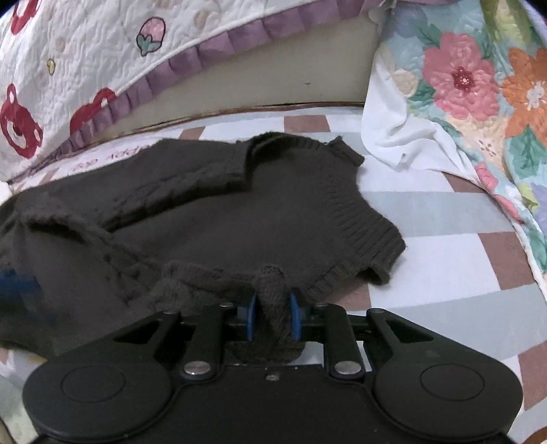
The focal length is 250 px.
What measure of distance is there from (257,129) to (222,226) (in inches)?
8.38

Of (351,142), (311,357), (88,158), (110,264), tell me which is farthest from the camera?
(88,158)

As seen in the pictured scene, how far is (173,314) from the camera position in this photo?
87mm

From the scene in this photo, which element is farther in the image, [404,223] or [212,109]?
[212,109]

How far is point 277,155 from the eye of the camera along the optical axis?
279mm

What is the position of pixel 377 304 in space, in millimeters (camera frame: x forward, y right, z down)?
(180, 80, 53)

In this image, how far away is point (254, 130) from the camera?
1.213ft

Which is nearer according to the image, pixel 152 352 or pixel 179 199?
pixel 152 352

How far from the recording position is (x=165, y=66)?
0.347 m

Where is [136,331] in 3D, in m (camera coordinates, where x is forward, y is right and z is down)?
(0.076, -0.047, 0.033)

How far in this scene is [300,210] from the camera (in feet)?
0.744

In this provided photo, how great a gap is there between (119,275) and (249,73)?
0.378 meters

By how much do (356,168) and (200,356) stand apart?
0.818ft

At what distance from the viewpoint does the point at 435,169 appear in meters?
0.269

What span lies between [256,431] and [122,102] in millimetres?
566

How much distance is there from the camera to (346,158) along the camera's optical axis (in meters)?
0.262

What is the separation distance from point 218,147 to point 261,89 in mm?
203

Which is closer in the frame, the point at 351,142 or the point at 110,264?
the point at 110,264

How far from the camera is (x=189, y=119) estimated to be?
0.437m

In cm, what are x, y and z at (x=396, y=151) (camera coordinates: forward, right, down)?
(29.0, 15.9, -11.0)

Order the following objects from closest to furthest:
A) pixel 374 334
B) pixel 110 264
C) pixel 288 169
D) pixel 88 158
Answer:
1. pixel 374 334
2. pixel 110 264
3. pixel 288 169
4. pixel 88 158

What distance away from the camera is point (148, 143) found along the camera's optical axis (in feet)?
1.317

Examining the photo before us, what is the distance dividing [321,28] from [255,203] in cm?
31.6
